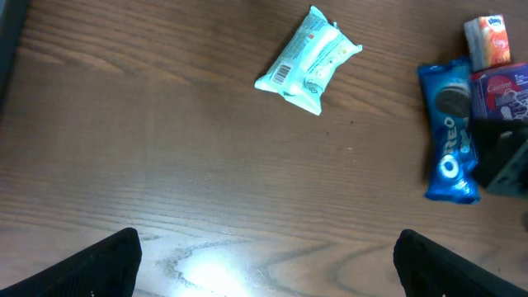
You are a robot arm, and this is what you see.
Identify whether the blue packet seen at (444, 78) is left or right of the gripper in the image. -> Right
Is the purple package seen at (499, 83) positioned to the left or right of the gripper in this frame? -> Right
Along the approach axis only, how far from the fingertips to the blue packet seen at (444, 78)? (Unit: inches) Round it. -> 12 inches
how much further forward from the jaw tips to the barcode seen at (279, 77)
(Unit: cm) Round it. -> 24 centimetres
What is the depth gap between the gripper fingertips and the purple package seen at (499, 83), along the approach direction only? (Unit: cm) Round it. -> 28 centimetres
